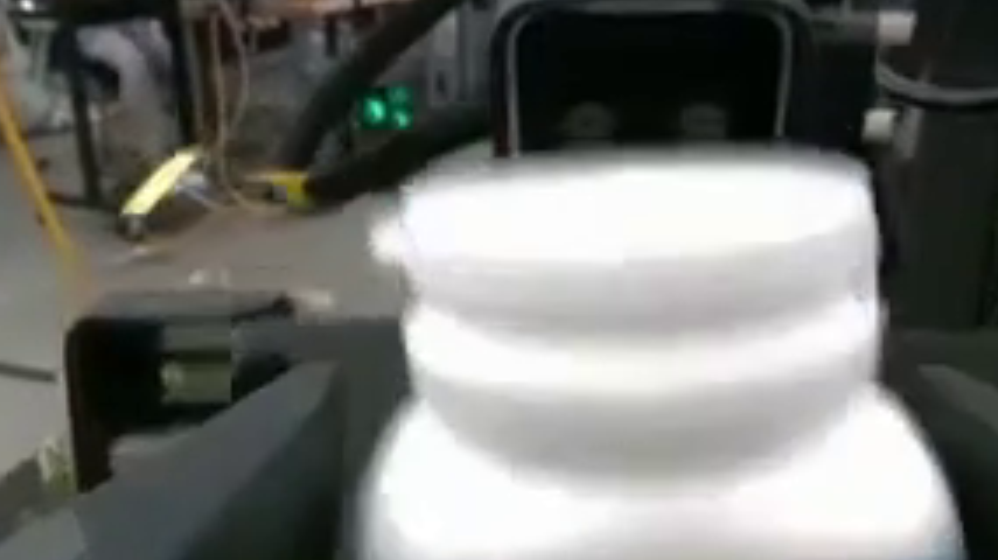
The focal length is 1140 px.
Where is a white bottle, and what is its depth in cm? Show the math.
Location: (663, 540)
Edges: (365, 504), (950, 504)
Apparent size = 950 - 365 = 585 px
True size: about 4.5 cm
Distance = focal length * true size / apparent size = 1140 * 4.5 / 585 = 8.8 cm
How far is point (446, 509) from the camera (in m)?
0.086
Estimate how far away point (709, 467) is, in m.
0.082
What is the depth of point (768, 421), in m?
0.082
